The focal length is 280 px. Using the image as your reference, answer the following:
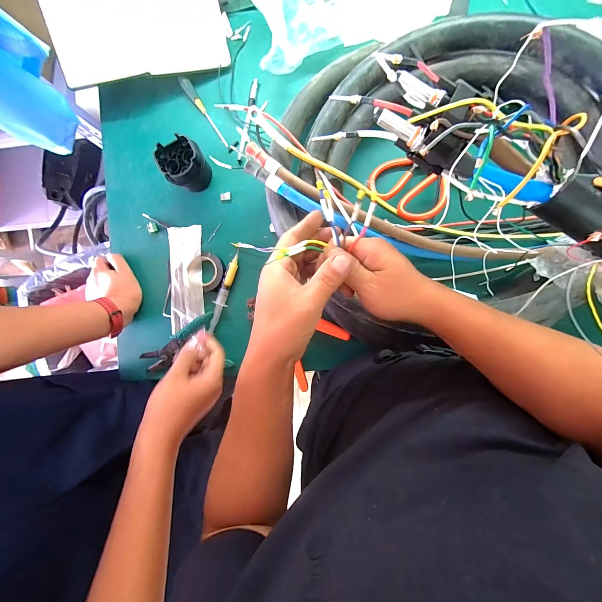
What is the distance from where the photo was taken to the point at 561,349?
227 mm

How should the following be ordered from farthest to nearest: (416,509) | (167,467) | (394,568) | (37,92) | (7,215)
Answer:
(7,215) → (37,92) → (167,467) → (416,509) → (394,568)

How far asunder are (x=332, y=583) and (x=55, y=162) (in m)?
1.713

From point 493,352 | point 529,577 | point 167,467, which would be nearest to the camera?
point 529,577

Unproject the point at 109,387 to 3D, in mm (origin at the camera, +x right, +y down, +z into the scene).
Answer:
(-304, 137, 442)

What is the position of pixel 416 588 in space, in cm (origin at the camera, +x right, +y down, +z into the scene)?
(6.1, 15.1, 14.6)

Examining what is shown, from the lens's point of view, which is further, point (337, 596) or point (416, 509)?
point (416, 509)

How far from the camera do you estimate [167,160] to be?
1.527ft

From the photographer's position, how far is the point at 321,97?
45.6cm

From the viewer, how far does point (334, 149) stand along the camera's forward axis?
443mm

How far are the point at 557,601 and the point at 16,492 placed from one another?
1.406 ft

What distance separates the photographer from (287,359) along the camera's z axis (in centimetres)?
25.4

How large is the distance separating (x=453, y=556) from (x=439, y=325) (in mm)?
166

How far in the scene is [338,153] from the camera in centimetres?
44.5

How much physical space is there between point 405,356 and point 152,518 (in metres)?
0.340

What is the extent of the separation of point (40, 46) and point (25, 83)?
3.28 inches

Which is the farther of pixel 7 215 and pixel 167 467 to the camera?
pixel 7 215

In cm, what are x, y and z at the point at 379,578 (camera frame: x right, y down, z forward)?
(4.4, 15.5, 15.5)

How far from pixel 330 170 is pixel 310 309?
0.923 feet

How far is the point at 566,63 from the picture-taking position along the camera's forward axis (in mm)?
382

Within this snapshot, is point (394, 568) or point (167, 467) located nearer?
point (394, 568)

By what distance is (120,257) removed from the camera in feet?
1.708

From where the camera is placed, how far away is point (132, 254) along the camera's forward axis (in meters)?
0.530
